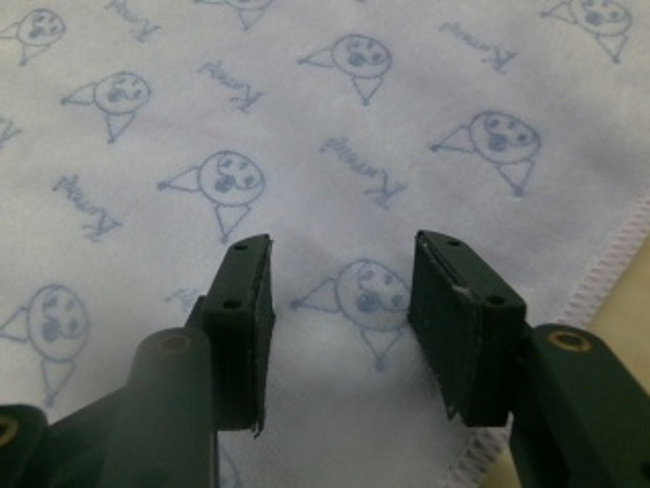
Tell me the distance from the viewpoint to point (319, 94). 16 centimetres
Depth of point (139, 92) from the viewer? 17 centimetres
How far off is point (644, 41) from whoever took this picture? 17 centimetres
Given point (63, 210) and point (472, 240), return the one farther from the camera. Point (63, 210)
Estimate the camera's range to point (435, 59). 17 centimetres
